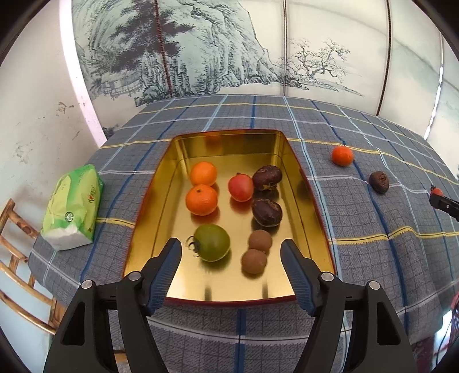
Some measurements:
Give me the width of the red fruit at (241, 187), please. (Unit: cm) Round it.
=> about 3 cm
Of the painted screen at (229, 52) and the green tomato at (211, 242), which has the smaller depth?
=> the green tomato
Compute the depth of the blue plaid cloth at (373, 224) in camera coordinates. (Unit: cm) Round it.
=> about 18 cm
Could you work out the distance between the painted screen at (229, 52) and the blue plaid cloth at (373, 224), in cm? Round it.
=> about 72 cm
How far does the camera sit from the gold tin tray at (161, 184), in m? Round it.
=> about 0.22 m
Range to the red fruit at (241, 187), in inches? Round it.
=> about 8 in
